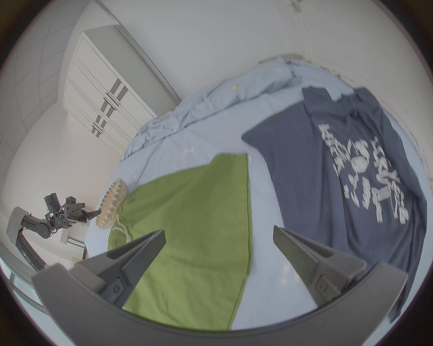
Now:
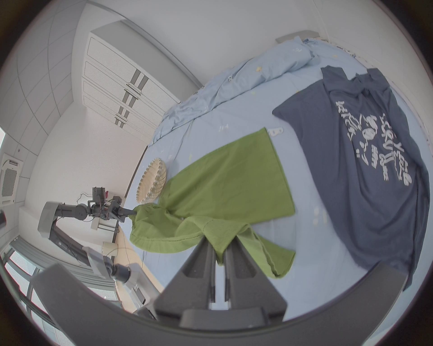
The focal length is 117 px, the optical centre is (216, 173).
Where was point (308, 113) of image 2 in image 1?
[283, 138]
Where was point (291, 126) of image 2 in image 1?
[262, 155]
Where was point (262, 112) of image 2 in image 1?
[231, 136]
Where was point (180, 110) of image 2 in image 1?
[152, 126]
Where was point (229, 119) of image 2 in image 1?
[196, 141]
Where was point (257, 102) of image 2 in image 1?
[227, 124]
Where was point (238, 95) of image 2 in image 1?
[210, 115]
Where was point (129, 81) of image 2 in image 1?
[109, 90]
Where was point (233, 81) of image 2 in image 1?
[207, 100]
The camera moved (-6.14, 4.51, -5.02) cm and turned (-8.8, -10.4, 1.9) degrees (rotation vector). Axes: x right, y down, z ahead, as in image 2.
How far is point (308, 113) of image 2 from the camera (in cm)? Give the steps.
Match in image 1: (283, 138)
Lens distortion: too large to triangulate
Depth ~ 24.3 cm
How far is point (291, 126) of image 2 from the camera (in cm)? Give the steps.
Match in image 1: (262, 155)
Lens distortion: too large to triangulate
Depth ~ 27.2 cm
